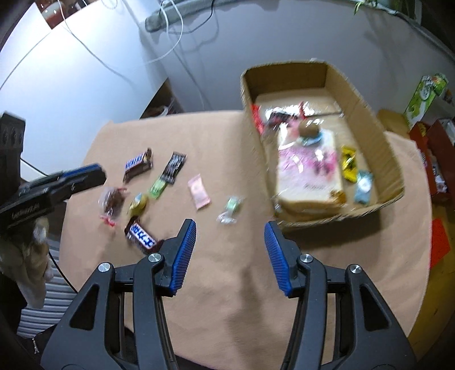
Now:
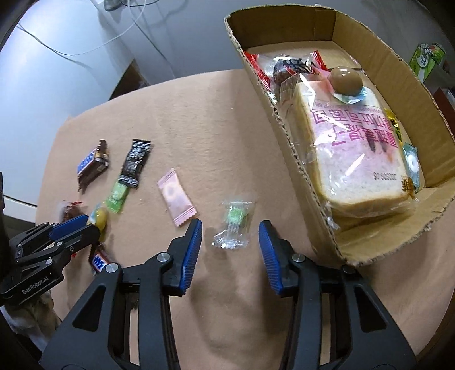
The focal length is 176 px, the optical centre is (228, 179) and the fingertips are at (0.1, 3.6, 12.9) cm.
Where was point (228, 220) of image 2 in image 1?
[227, 207]
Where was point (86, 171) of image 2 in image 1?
[133, 168]
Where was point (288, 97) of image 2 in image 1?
[272, 138]
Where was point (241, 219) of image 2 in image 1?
[234, 207]
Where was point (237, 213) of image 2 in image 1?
[233, 203]
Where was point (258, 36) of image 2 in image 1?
[266, 87]
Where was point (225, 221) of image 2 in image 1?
[225, 207]
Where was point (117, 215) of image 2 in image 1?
[155, 200]
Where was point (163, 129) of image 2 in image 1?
[194, 148]
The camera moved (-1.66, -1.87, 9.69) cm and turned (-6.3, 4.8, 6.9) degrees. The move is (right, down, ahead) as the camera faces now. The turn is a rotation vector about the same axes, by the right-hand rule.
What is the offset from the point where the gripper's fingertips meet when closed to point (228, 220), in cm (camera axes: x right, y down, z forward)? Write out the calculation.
Match in image 1: (227, 207)
Lens distortion: small
With the camera's turn undone = (227, 207) rotated by (6.3, -4.8, -6.9) degrees = (215, 188)
Parallax in y = 188 - 220 = -32 px
Pixels from centre = 188 - 179 = 9 px
Depth = (focal length · move down - pixels from centre · move ahead) / parallax = (176 · (-1.87) - 9 · 9.69) / (-32) = (-329.12 - 87.21) / (-32) = -416.33 / (-32) = 13.0 cm
Right of the camera = (x - centre x) · depth / focal length = (228 - 228) · 13.0 / 176 = 0.0 cm
Down from the camera = (y - centre y) · depth / focal length = (220 - 179) · 13.0 / 176 = 3.0 cm
Offset = (right, down, depth) - fingertips = (0.0, 3.0, 13.0) - (0.1, 3.6, 12.9) = (-0.1, -0.6, 0.1) cm
Between the fingers? yes
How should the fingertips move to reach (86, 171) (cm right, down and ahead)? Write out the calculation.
Match in image 1: (133, 168)
Lens distortion: too large to triangulate
Depth ≈ 16.8 cm
Right of the camera ≈ -17.9 cm
Down from the camera ≈ -1.0 cm
Offset = (right, down, depth) - fingertips = (-17.9, -1.0, 16.8) - (0.1, 3.6, 12.9) = (-18.0, -4.6, 3.9) cm
Between the fingers? no
